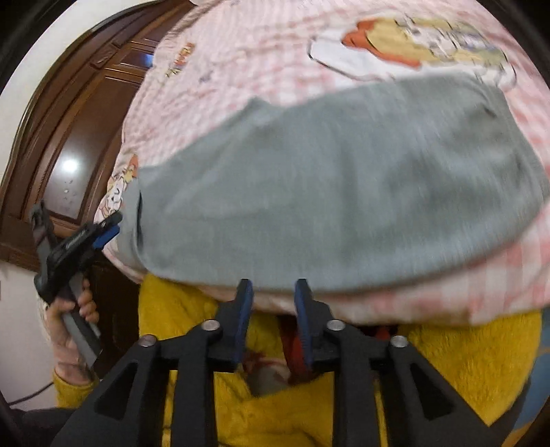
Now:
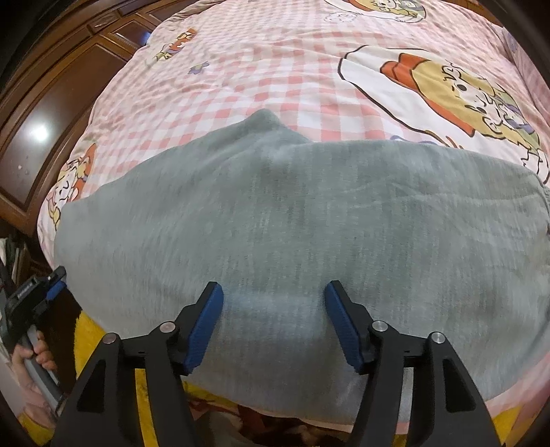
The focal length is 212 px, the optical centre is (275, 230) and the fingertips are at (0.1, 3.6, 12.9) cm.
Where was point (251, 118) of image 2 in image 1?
[247, 104]
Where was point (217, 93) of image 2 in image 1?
[225, 93]
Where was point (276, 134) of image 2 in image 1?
[264, 111]
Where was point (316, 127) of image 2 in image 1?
[293, 101]
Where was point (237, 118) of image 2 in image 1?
[241, 107]
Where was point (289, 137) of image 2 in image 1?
[272, 110]
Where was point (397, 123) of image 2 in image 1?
[348, 80]
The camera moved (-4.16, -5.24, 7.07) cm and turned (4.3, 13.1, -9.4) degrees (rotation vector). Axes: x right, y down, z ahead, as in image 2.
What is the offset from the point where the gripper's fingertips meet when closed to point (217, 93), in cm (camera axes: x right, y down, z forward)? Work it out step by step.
Same point in image 1: (225, 93)
Lens distortion: too large to triangulate
Depth ≈ 23.2 cm
Right of the camera ≈ -7.7 cm
Down from the camera ≈ -18.3 cm
Offset = (right, down, depth) − fingertips = (-7.7, -18.3, 23.2) − (0.1, 3.6, 12.9) = (-7.8, -21.9, 10.3) cm
Would closing now pinch that exact spot? no
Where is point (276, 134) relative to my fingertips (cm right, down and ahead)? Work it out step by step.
Same point in image 1: (264, 111)
Lens distortion: large, but it mostly cancels out here
With the camera's turn undone = (264, 111) rotated by (-4.3, -13.1, 9.4) degrees = (234, 124)
Parallax in x = 234 − 276 = -42 px
Pixels from centre = 234 − 275 = -41 px
Depth = (focal length × move right − pixels from centre × move ahead) / parallax = (212 × (-4.16) − (-41) × 7.07) / (-42) = (-881.92 − (-289.87)) / (-42) = -592.05 / (-42) = 14.1 cm
Right of the camera ≈ 0.1 cm
Down from the camera ≈ -6.9 cm
Offset = (right, down, depth) − fingertips = (0.1, -6.9, 14.1) − (0.1, 3.6, 12.9) = (0.0, -10.5, 1.2) cm
Would closing now pinch that exact spot? no
